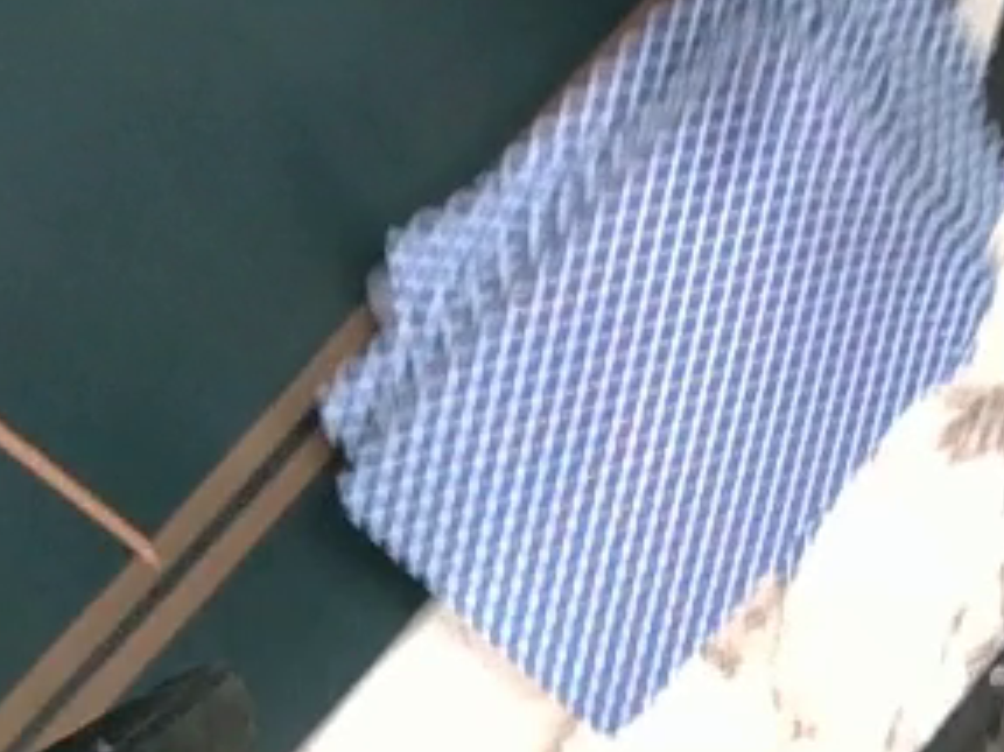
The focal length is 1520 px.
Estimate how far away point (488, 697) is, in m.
0.26
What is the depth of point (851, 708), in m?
0.29
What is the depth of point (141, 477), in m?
0.23
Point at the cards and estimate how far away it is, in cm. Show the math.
Location: (680, 334)
Endpoints: (539, 120), (859, 463)
Size in the image = √((859 - 539)² + (463 - 120)²) = 469 px
Physical size ≈ 7.6 cm
Distance = focal length × physical size / size in the image = 1520 × 7.6 / 469 = 24.6 cm
